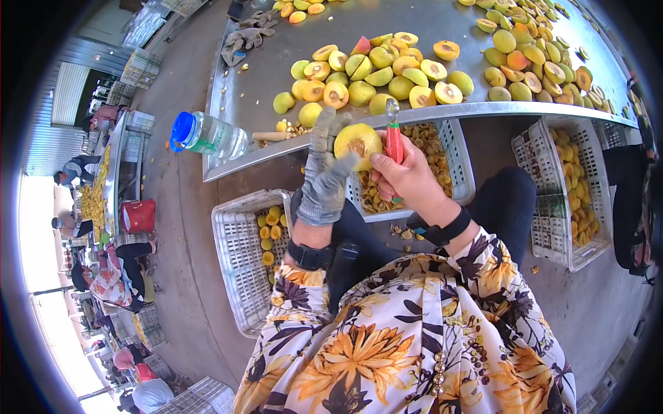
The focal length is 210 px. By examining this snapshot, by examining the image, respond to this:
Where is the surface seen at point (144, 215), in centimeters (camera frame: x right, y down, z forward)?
(-163.9, 1.4, 120.1)

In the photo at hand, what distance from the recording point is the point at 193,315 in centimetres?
113.4

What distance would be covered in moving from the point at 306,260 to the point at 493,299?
11.10 inches

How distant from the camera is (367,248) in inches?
20.06

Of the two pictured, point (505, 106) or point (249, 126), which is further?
point (249, 126)

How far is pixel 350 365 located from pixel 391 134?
0.871ft

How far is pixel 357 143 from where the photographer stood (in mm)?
274

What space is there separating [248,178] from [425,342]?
1.041 metres

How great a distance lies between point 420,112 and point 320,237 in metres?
0.285

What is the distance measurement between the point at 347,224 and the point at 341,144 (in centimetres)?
22.1

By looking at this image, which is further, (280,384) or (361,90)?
(361,90)

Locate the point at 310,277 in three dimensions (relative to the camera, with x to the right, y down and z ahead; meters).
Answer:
(-0.046, 0.095, 0.305)

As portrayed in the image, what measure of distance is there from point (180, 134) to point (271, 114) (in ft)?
0.797

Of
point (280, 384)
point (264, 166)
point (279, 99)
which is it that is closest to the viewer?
point (280, 384)

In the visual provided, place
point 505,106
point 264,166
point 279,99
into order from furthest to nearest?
point 264,166, point 279,99, point 505,106

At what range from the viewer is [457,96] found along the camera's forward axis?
335 millimetres

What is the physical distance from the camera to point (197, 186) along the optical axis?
3.563 feet

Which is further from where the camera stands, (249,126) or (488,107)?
(249,126)

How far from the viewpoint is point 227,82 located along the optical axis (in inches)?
21.36

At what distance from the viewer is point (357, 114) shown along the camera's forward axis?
0.433 m

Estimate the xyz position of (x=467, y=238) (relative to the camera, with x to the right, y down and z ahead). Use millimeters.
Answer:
(168, 33, 248)

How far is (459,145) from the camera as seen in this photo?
1.576 ft

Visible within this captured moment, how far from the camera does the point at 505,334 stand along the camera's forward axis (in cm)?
16.4
